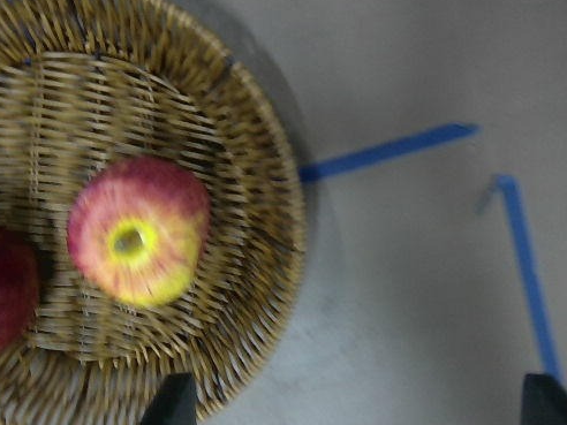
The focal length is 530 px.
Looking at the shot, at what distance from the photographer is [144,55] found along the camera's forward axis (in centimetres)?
27.5

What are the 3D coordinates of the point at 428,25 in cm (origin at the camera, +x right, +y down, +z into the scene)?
(7.6, -9.8, 27.7)

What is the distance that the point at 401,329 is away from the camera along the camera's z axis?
0.309 metres

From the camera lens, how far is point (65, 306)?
0.310m

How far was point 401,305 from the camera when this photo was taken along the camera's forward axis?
30.6 cm

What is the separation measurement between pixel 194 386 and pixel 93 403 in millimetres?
191

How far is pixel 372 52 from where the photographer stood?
282 mm

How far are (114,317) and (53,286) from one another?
0.125 feet

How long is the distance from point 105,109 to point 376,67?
14.6cm

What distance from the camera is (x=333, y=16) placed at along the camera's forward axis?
0.279 meters

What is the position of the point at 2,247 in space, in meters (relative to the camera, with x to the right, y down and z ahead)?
(-0.141, 0.017, 0.273)

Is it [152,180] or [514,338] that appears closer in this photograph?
[152,180]

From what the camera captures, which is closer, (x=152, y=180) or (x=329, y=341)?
(x=152, y=180)

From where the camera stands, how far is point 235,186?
288 mm

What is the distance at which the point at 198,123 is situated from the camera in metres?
0.284

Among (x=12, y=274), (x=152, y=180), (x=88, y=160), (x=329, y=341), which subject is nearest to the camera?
(x=152, y=180)

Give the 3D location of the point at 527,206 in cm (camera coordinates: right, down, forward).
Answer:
(13.5, -0.3, 29.1)

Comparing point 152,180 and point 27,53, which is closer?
point 152,180

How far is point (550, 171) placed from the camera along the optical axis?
0.287 m

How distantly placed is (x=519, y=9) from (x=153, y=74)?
0.194 m

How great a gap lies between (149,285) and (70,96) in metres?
0.115

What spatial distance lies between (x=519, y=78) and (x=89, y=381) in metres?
0.295

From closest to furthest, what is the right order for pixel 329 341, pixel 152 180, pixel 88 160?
pixel 152 180, pixel 88 160, pixel 329 341
